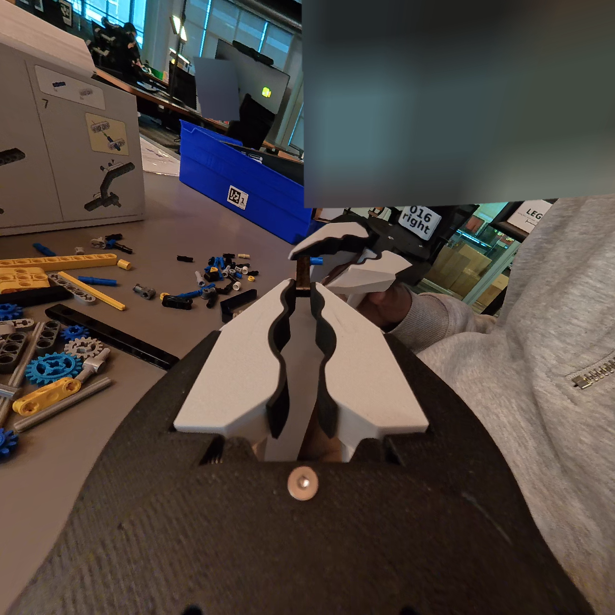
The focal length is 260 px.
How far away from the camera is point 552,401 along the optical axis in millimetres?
154

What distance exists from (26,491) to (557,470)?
244 mm

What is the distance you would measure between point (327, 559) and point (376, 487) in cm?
1.4

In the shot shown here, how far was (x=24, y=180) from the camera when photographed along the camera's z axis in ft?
0.671

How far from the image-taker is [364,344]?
90 mm

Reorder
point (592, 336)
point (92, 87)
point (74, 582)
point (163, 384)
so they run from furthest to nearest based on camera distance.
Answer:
point (92, 87), point (592, 336), point (163, 384), point (74, 582)

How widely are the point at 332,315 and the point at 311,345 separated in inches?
6.39

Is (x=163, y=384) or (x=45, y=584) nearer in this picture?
(x=45, y=584)

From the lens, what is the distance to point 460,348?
250 mm

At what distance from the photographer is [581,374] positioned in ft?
0.485

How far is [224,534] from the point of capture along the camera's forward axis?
4.4 centimetres

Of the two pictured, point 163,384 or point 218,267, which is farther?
point 218,267

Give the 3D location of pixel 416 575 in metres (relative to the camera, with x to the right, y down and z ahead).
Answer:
(0.017, 0.041, 0.040)

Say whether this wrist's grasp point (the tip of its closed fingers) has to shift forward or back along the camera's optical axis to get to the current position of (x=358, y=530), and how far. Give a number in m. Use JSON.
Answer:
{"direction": "back", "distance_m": 0.108}

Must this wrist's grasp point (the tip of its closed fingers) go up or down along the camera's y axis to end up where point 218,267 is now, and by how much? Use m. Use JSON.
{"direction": "up", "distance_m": 0.033}

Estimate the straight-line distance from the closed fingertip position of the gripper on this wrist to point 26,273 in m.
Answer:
0.193

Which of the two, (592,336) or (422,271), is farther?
(422,271)

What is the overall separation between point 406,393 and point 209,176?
53.9 cm

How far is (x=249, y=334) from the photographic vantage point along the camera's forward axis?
9.4 centimetres

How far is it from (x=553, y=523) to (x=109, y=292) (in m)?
0.302

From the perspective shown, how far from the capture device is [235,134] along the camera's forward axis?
7.218 feet

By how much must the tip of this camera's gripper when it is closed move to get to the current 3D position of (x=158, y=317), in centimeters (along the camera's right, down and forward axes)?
(-11.9, 2.2, 5.3)

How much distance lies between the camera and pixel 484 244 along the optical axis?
168.24 inches

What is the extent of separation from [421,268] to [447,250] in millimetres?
4629

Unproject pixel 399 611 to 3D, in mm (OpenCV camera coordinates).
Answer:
(13, 43, 37)

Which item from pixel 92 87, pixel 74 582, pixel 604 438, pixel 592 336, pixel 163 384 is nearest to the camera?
pixel 74 582

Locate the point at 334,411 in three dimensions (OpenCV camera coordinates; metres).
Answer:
(0.007, 0.029, 0.071)
